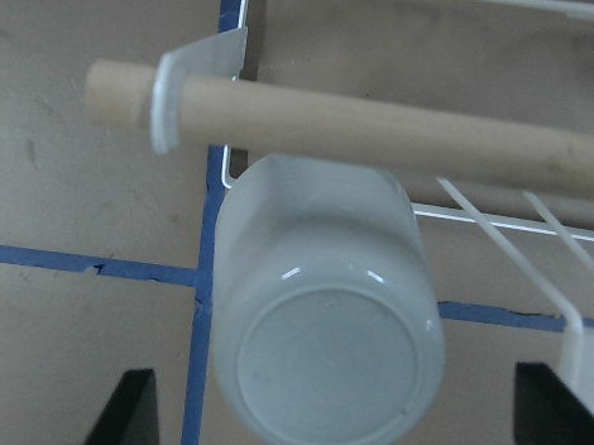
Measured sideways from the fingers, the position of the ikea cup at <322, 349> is 0.4 centimeters to the left.
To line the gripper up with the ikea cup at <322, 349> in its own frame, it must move 1.7 centimeters up.
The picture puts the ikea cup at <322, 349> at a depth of 14.0 centimeters.
